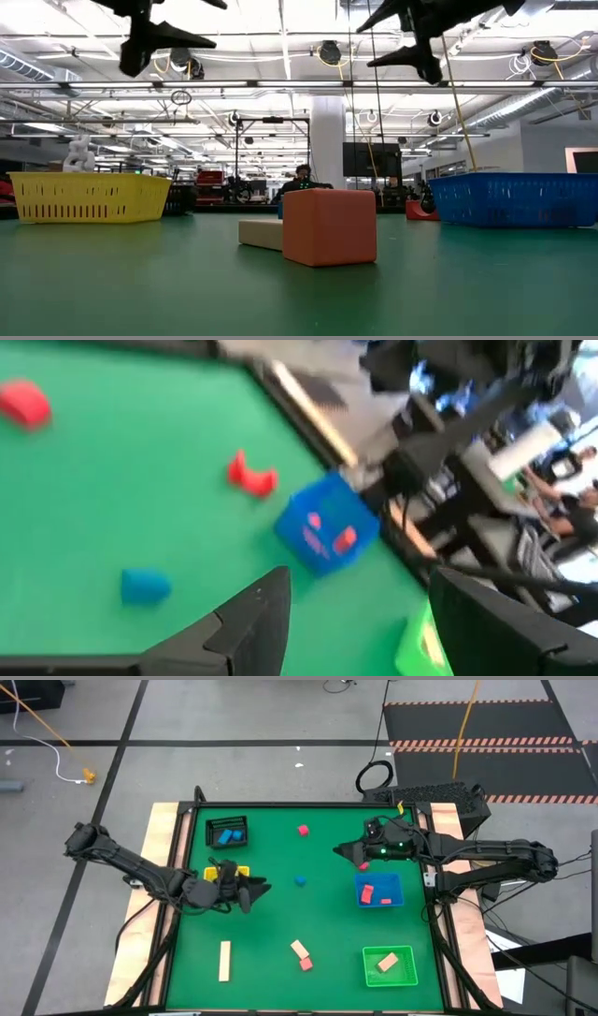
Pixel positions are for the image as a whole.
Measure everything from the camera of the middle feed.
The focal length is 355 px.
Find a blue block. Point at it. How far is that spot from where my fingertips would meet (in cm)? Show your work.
Where the fingertips would meet: at (359, 585), depth ≈ 11.0 cm
Blue block: at (144, 584), depth ≈ 28.2 cm
Ahead = object depth - fingertip depth = 28.2 - 11.0 = 17.2 cm
Right of the fingertips ≈ -15.6 cm
Down from the fingertips ≈ 3.0 cm
Distance = sqrt(ahead^2 + right^2 + down^2) = sqrt(17.2^2 + (-15.6)^2 + 3.0^2) = 23.4 cm
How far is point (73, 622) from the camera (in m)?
0.249
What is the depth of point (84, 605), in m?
0.260
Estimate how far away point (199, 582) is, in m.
0.340
